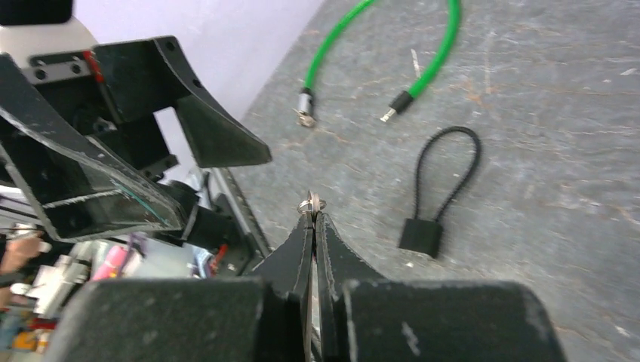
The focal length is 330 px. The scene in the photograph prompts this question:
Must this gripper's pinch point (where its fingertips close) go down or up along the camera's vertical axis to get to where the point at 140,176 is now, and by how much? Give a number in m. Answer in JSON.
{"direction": "up", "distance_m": 0.020}

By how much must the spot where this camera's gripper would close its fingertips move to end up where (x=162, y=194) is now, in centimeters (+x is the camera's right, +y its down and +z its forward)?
(-7.8, -1.1, 1.5)

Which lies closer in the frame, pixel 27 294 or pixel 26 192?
pixel 26 192

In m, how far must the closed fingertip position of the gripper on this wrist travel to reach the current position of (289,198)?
0.334

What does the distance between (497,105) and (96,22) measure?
2.218 ft

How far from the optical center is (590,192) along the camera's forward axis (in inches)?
9.24

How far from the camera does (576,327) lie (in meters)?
0.210

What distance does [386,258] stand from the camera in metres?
0.328

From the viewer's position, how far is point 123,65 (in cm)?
21.8

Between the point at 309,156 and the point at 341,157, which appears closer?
the point at 341,157

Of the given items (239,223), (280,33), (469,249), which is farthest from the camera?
(280,33)

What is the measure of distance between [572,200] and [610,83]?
10.1 cm

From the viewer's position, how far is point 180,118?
24.5 centimetres

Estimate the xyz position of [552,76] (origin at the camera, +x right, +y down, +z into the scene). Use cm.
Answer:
(20.9, -9.5, 28.8)

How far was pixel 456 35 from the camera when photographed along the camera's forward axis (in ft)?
1.272

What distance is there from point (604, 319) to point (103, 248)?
1.211m

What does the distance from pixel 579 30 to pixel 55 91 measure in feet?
1.351

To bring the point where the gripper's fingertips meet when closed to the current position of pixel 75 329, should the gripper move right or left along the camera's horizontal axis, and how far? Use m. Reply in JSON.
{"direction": "left", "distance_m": 0.022}

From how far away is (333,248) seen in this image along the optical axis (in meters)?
0.099

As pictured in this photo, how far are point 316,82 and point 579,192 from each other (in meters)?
0.422

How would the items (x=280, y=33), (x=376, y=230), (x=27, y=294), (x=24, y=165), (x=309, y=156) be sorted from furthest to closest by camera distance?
(x=27, y=294)
(x=280, y=33)
(x=309, y=156)
(x=376, y=230)
(x=24, y=165)

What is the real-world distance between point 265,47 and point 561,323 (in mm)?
723

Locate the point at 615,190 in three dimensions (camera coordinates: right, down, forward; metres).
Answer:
(0.207, 0.006, 0.225)

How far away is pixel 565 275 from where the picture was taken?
225mm

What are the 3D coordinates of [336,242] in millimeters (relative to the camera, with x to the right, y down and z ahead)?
(6, 19, 105)

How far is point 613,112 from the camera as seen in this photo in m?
0.245

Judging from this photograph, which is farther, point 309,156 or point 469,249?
point 309,156
